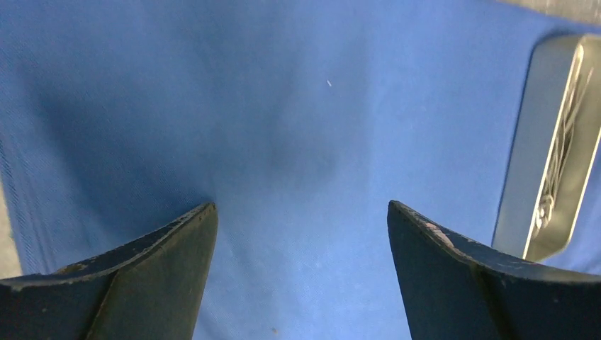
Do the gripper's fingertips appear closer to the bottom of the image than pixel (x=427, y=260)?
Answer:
no
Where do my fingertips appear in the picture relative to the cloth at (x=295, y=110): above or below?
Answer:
below
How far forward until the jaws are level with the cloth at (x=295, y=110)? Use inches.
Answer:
1.8 inches
